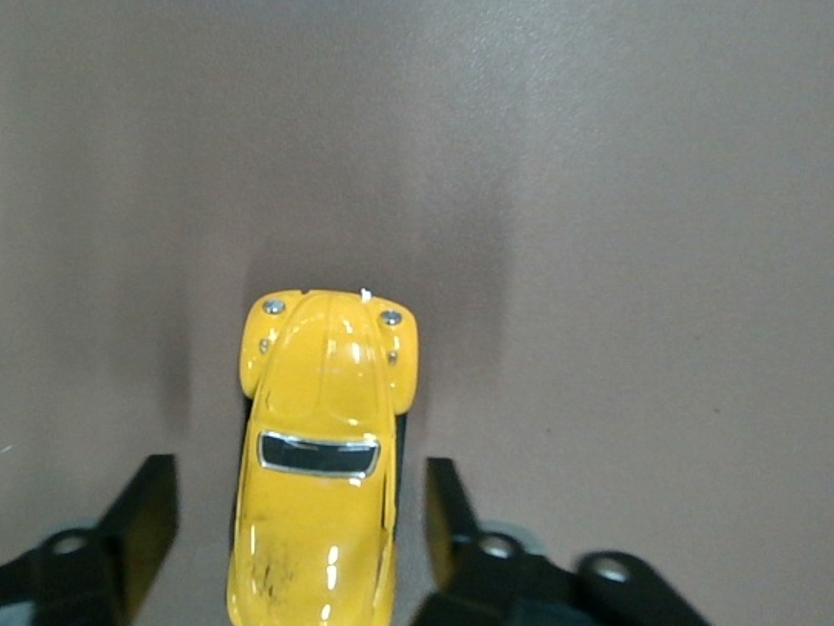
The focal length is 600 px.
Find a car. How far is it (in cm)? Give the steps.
Pixel: (318, 478)
Edge pixels: (241, 459), (398, 469)
Span in the image = sqrt((398 - 241)**2 + (469 - 459)**2) = 157 px
True span ~ 4.0 cm
Depth = focal length * true span / span in the image = 600 * 4.0 / 157 = 15.3 cm
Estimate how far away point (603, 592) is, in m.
0.097
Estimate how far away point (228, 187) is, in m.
0.174
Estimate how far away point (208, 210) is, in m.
0.175
